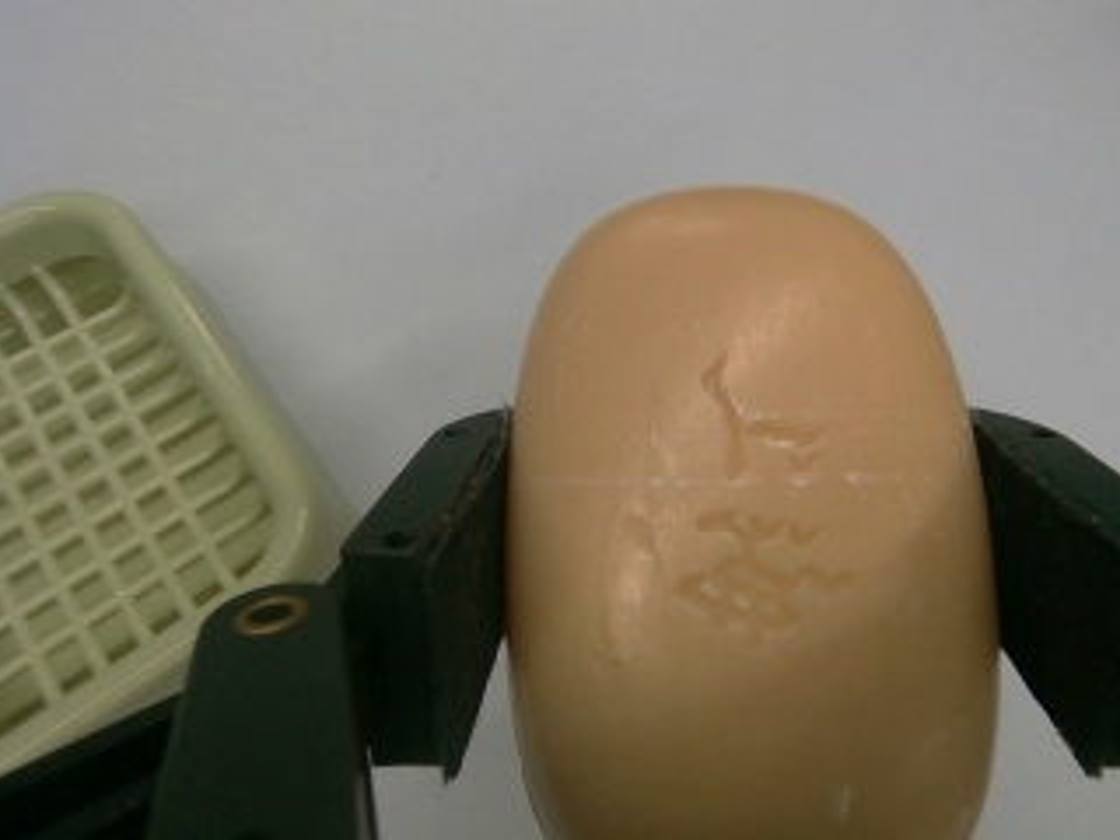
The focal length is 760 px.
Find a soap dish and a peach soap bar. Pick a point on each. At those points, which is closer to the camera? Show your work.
Soap dish: at (131, 498), depth ≈ 16.0 cm
Peach soap bar: at (754, 631), depth ≈ 7.3 cm
Depths: 7.3 < 16.0
Closer to the camera: peach soap bar
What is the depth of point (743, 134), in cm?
23.8
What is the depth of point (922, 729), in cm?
7.5
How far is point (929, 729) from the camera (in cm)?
7.5
